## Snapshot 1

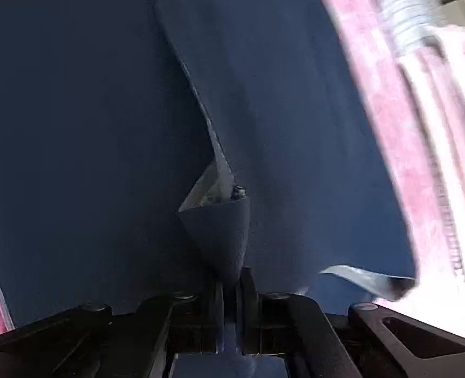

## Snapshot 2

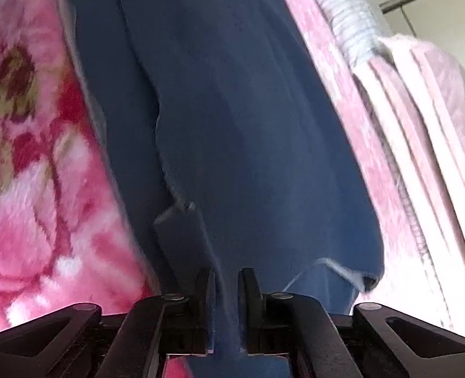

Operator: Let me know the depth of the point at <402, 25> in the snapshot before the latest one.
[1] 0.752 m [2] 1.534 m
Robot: [1]
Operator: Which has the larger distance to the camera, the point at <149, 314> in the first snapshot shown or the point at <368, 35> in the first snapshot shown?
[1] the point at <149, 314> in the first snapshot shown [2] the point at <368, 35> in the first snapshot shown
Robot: [2]
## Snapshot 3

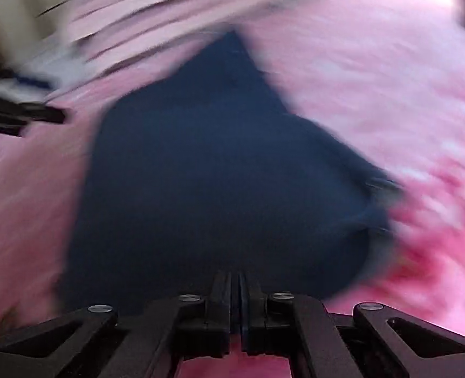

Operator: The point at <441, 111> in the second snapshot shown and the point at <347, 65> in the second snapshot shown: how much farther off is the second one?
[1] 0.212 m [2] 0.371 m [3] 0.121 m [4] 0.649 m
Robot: [3]
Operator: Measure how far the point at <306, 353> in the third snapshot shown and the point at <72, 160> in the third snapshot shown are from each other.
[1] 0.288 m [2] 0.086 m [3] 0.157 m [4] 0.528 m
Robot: [4]
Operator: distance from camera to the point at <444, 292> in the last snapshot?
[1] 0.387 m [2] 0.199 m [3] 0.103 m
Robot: [2]
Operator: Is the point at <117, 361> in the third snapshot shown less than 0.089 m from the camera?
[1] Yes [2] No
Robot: [1]
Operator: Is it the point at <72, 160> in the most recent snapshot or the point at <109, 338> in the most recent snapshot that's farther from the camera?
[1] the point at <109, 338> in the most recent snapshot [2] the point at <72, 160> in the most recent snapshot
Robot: [2]
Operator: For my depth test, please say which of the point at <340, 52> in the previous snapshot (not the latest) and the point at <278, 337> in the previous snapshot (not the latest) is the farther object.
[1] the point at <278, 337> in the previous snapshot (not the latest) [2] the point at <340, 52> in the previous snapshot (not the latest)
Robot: [2]
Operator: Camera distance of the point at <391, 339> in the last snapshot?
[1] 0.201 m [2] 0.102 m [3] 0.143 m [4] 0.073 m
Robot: [4]
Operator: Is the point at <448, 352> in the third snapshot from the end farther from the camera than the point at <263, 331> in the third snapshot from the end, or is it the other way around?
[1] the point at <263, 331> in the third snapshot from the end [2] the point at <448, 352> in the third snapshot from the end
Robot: [1]
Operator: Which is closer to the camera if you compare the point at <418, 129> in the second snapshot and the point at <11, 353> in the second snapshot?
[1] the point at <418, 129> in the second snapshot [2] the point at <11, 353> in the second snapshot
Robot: [2]
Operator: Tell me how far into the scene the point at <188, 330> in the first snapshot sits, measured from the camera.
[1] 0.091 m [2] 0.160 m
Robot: [1]
